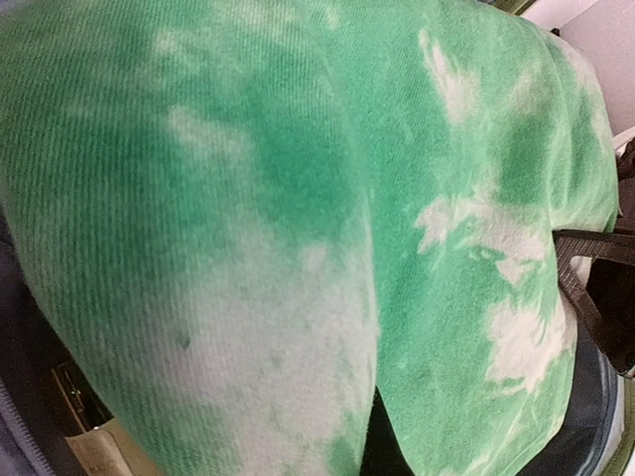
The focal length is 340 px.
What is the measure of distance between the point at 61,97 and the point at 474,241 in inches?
5.35

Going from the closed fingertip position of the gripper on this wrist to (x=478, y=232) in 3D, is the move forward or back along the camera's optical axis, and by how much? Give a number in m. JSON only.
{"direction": "forward", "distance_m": 0.027}

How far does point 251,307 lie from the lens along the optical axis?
0.060 meters

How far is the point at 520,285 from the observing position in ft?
0.410

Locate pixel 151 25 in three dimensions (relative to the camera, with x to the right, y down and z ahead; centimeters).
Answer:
(-3.6, -4.8, 6.2)

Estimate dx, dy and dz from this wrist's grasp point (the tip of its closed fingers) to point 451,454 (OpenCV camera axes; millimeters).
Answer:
(62, 43, 22)

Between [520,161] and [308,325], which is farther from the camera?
[520,161]

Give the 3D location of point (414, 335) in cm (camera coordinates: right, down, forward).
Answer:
(3.5, 3.4, 10.4)

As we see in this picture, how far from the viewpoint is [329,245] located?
2.86 inches

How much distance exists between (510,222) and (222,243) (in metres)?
0.118

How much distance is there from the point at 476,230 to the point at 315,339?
3.40 inches

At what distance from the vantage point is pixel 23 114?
1.81 inches

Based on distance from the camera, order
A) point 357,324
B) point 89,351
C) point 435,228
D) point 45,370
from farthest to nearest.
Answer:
point 45,370 > point 435,228 > point 357,324 > point 89,351

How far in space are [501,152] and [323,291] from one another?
10.5 centimetres

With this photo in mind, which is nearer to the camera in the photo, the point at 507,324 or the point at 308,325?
the point at 308,325

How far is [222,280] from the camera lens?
0.193 feet

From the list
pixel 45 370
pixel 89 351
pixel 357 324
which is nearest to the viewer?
pixel 89 351

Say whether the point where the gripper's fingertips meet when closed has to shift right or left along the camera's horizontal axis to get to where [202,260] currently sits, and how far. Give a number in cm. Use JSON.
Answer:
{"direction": "left", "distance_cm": 1.8}

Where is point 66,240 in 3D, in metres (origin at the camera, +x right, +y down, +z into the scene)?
(-0.042, 0.001, 0.049)

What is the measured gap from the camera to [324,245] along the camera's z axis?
2.83 inches

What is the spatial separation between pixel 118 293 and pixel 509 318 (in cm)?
14.1

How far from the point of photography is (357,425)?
63 mm

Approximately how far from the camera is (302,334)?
65mm

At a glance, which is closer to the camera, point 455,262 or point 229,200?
point 229,200

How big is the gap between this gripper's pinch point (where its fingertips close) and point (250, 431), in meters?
0.044

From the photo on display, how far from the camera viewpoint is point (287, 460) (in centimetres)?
5.4

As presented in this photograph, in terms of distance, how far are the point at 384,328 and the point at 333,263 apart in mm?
38
